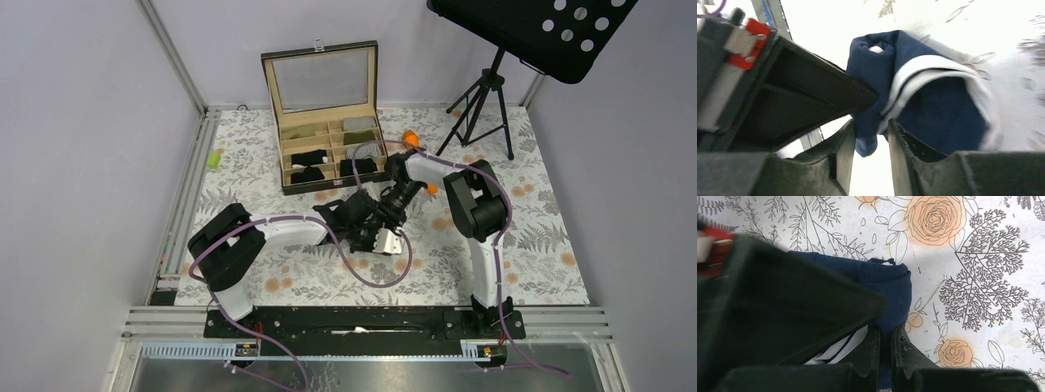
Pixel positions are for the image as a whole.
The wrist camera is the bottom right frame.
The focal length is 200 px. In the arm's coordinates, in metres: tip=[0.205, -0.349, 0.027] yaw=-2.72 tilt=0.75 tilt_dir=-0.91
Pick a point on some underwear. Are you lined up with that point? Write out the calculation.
Underwear: at (894, 289)
Where the gripper would land if it went straight down: (894, 325)
Error right in the picture ~ 0.006 m
Error up in the picture ~ 0.031 m
Picture right, in the arm's axes = (cos(yaw), sin(yaw)) = (cos(-2.72), sin(-2.72)) = (-0.912, -0.409)
Picture up, in the arm's axes = (-sin(yaw), cos(yaw)) = (0.409, -0.912)
Move = error right * picture right + error up * picture up = 0.006 * (-0.912, -0.409) + 0.031 * (0.409, -0.912) = (0.007, -0.031) m
New position = tip + move = (0.205, -0.349) + (0.007, -0.031) = (0.212, -0.380) m
Distance to move = sqrt(0.007**2 + (-0.031)**2) = 0.032 m
Lined up (within 0.02 m)? 0.032 >= 0.02, so no
